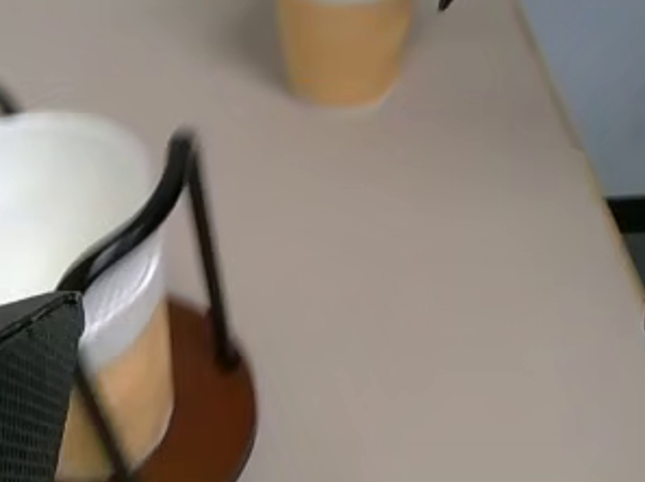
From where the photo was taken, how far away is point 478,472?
0.29m

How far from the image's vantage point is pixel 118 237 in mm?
195

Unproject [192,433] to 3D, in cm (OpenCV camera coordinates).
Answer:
(-4.5, 6.6, 29.1)

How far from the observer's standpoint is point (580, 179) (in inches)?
15.11

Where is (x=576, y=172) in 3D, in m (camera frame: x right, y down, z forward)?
(0.112, -0.030, 0.386)

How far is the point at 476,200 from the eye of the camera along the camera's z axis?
0.38 meters

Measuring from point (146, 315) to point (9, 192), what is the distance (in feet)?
0.19

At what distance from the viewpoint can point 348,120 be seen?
41.1cm

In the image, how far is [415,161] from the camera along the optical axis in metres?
0.39

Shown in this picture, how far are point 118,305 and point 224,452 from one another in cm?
9.8

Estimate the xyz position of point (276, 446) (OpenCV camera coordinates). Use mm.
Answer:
(-16, 72, 298)

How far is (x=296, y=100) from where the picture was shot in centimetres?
42.2

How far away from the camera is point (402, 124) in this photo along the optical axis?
40.8 cm

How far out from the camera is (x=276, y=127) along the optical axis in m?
0.41
